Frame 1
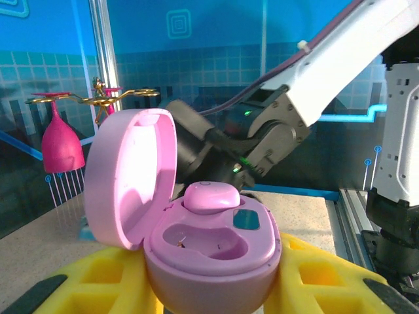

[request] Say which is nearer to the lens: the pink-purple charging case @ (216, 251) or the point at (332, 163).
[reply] the pink-purple charging case @ (216, 251)
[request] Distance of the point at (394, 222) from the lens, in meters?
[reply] ~0.379 m
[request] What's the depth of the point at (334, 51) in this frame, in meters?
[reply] ~0.257 m
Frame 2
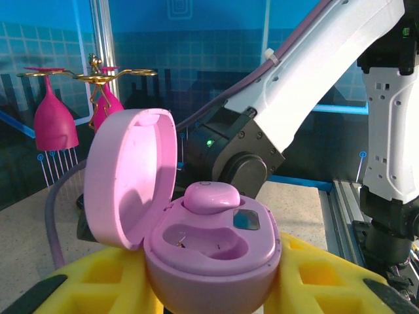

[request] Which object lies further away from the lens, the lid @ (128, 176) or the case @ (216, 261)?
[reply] the lid
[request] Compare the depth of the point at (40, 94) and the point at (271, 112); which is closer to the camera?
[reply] the point at (271, 112)
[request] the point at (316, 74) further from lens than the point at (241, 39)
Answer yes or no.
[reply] no
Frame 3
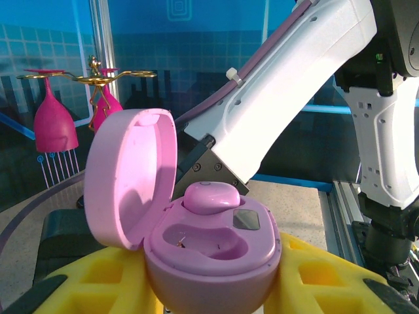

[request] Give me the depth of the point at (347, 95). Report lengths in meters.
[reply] ~0.305 m
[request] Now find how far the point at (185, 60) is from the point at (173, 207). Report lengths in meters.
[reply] ~0.738 m
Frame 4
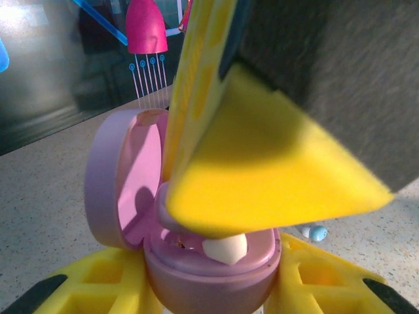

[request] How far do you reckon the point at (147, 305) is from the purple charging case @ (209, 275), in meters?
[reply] ~0.020 m
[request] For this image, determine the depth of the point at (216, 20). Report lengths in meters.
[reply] ~0.045 m
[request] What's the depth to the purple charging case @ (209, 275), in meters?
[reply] ~0.057 m
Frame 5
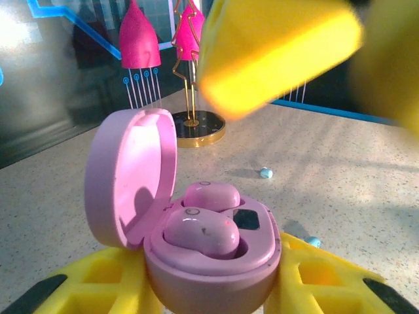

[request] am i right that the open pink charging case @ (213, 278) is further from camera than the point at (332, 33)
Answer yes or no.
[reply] no
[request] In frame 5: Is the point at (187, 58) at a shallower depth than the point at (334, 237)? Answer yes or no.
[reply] no
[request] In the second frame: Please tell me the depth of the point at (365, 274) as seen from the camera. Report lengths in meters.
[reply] ~0.062 m
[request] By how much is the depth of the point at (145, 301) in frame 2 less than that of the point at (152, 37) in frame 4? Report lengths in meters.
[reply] 0.436 m
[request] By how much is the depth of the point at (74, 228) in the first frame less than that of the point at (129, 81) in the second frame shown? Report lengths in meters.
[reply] 0.244 m
